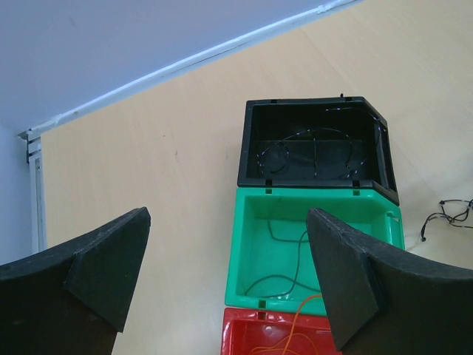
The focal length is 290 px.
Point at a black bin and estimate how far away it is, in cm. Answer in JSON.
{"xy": [304, 143], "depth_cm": 40.8}
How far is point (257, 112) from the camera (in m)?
0.369
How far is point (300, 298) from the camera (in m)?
0.323
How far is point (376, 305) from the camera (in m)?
0.077
